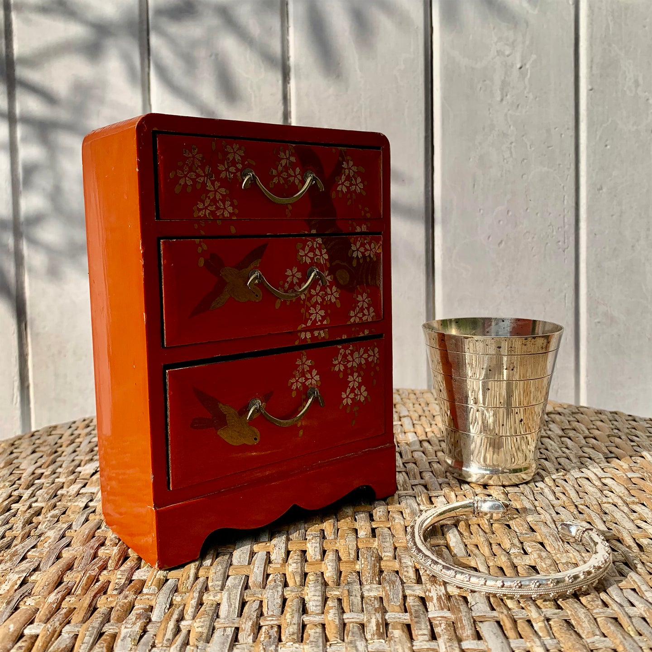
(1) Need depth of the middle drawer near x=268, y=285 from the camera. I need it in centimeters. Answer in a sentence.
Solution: The depth of the middle drawer near x=268, y=285 is 40.7 cm.
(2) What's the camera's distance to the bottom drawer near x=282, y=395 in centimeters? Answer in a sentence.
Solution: In this image, the depth of the bottom drawer near x=282, y=395 is roughly 42.0 cm.
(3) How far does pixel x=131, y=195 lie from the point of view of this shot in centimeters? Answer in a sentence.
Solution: The scene depth at pixel x=131, y=195 is 38.4 cm.
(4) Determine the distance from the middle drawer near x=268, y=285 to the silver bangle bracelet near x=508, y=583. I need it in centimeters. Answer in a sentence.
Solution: From the middle drawer near x=268, y=285 to the silver bangle bracelet near x=508, y=583 it is 13.7 cm.
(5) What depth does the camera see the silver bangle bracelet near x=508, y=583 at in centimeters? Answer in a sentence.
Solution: Relative to the camera, the silver bangle bracelet near x=508, y=583 sits at a depth of 36.6 cm.
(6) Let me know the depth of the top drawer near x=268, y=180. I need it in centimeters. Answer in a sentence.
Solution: The range from the camera to the top drawer near x=268, y=180 is 40.8 cm.
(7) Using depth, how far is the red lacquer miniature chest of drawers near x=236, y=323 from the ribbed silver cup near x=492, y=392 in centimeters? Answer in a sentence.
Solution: The segment joining the red lacquer miniature chest of drawers near x=236, y=323 and the ribbed silver cup near x=492, y=392 has a length of 12.4 cm.
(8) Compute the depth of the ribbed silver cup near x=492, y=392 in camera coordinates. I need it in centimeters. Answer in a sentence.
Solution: In this image, the depth of the ribbed silver cup near x=492, y=392 is roughly 46.4 cm.
